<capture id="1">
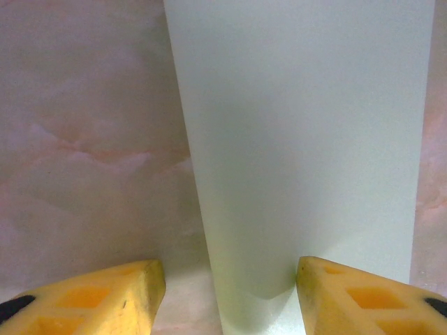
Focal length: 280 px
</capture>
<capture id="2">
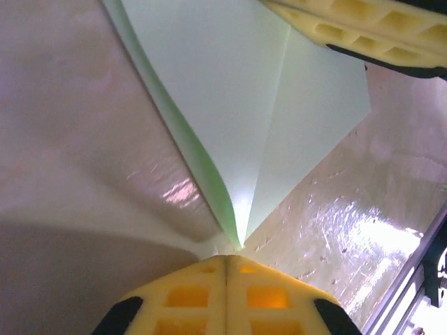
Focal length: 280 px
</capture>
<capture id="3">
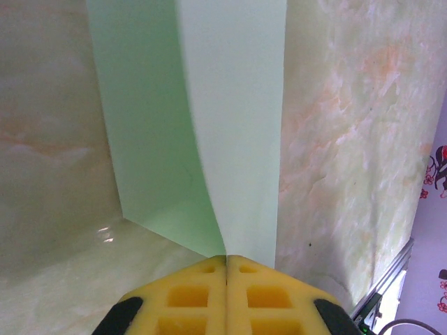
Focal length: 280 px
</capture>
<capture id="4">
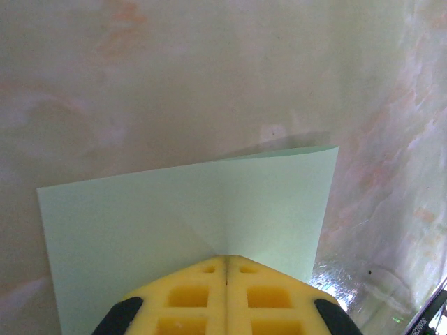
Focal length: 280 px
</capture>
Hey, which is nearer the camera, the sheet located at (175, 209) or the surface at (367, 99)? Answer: Of the sheet located at (175, 209) and the surface at (367, 99), the one in front from the camera's view is the sheet located at (175, 209).
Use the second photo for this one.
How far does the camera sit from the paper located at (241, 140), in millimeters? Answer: The paper located at (241, 140) has a depth from the camera of 91 mm.
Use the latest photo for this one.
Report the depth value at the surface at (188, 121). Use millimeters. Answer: Measured from the camera, the surface at (188, 121) is 71 mm away.
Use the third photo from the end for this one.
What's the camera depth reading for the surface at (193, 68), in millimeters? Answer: The distance from the camera to the surface at (193, 68) comes out to 76 mm.
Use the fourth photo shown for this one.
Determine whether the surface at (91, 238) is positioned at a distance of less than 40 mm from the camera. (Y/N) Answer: N
